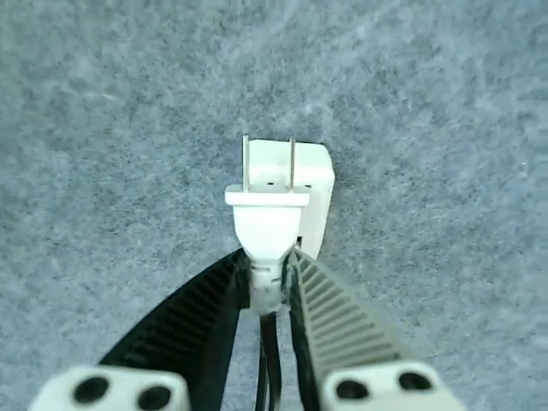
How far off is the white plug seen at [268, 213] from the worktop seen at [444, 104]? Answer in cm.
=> approximately 7.1 centimetres
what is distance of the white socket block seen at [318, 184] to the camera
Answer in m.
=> approximately 0.126 metres
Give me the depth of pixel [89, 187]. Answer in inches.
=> approximately 5.9 inches
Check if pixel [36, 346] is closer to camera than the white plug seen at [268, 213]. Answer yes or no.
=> no
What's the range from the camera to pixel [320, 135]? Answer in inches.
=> approximately 5.4 inches
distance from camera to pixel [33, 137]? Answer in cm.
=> approximately 13.8 centimetres
